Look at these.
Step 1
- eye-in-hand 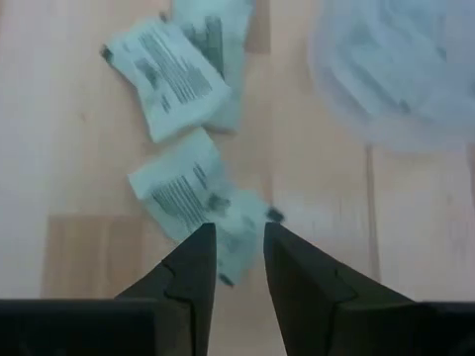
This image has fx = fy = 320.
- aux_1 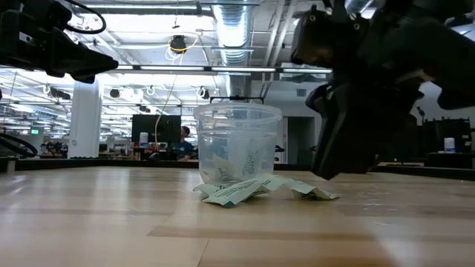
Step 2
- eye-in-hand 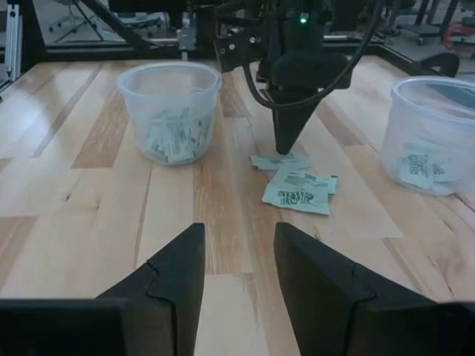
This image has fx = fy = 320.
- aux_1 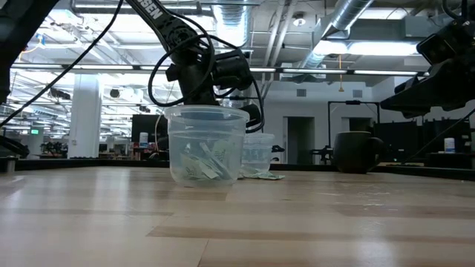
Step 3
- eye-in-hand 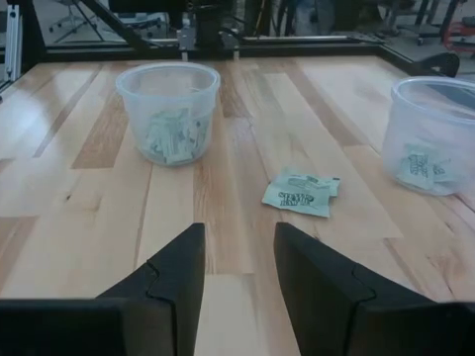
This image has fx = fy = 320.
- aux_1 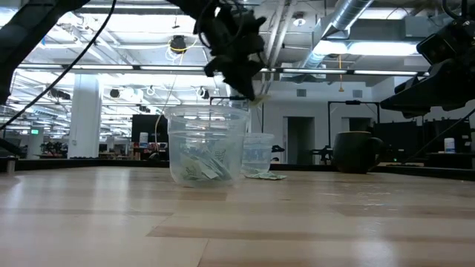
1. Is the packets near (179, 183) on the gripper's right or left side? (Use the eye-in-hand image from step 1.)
left
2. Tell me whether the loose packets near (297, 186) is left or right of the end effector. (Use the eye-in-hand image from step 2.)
right
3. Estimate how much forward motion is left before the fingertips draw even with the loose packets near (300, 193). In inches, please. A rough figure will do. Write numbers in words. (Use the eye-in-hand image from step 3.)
eight inches
